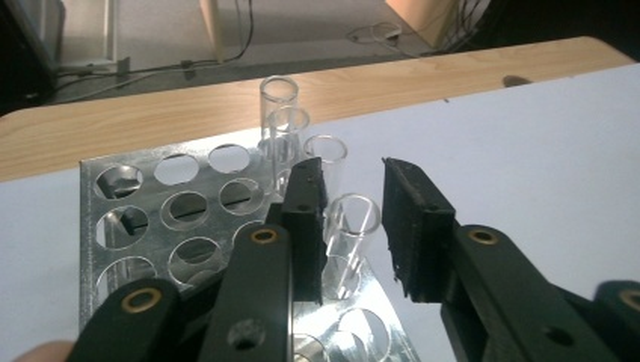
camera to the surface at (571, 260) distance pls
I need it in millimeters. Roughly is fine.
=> 235
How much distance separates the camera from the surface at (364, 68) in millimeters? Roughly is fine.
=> 394
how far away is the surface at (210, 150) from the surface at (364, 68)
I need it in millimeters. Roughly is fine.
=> 287
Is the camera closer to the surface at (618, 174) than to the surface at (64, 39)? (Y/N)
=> Y
